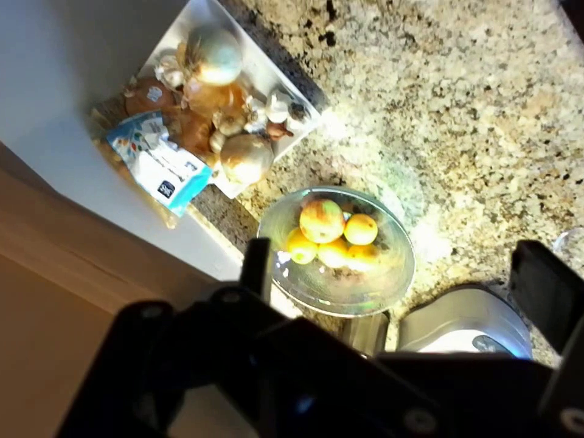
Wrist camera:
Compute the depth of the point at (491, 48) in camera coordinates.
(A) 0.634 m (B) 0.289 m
A
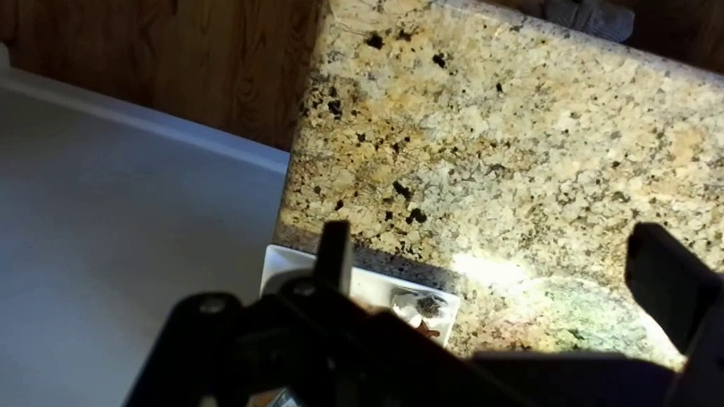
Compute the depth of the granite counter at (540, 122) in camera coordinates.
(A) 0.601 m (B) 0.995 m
A
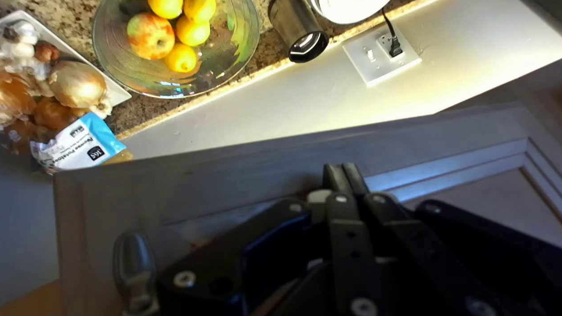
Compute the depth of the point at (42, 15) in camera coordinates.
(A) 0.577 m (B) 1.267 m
A
